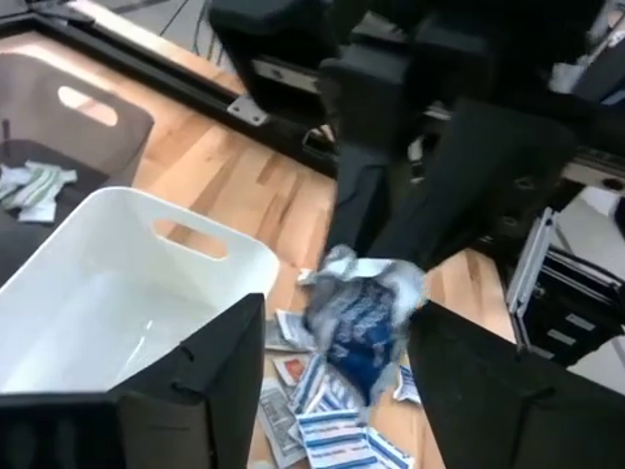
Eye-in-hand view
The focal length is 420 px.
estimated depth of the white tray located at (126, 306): 0.315 m
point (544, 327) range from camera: 0.666 m
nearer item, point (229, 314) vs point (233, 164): point (229, 314)
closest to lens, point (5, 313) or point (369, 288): point (369, 288)
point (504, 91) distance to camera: 0.122 m
